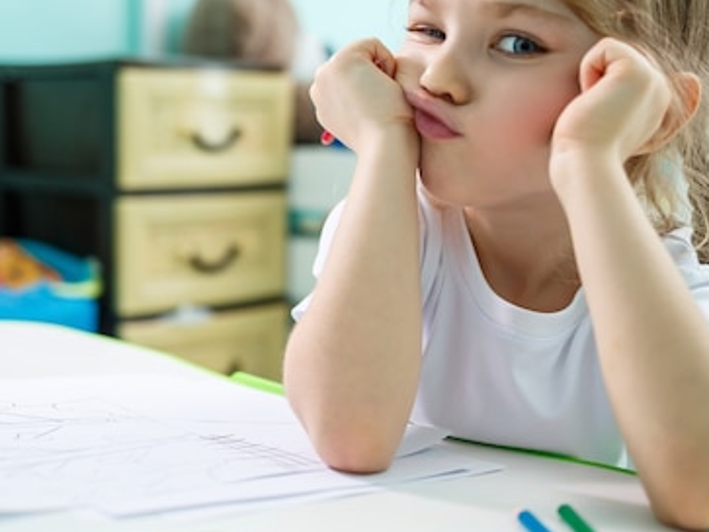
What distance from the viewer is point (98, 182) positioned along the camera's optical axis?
202 cm

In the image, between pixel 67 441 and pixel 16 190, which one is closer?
pixel 67 441

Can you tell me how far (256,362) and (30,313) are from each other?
55 centimetres

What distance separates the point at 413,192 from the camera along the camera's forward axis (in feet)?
2.33

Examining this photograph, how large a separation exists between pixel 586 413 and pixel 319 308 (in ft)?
0.63

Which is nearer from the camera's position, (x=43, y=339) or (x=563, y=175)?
(x=563, y=175)

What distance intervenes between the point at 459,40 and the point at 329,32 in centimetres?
220

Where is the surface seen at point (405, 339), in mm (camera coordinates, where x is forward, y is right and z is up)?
(671, 28, -41)

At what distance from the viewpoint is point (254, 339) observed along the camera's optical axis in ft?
7.45

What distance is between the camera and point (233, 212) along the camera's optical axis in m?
2.17

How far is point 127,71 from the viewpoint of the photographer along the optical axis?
1.96m

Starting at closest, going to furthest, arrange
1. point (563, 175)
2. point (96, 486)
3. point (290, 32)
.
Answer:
point (96, 486) → point (563, 175) → point (290, 32)

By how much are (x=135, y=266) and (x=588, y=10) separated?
4.68 feet

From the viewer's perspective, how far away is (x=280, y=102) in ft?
7.30

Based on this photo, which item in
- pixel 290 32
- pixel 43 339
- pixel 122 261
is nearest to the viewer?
pixel 43 339

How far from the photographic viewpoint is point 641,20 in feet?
2.42

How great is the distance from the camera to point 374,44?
75 cm

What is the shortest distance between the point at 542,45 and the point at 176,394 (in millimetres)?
309

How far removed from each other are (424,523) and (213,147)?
1.65 m

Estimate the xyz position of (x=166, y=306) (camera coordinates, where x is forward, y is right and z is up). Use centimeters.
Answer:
(209, -33, -7)

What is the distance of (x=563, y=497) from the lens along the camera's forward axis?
0.57 metres

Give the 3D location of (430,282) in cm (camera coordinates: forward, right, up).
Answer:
(81, 5, -1)
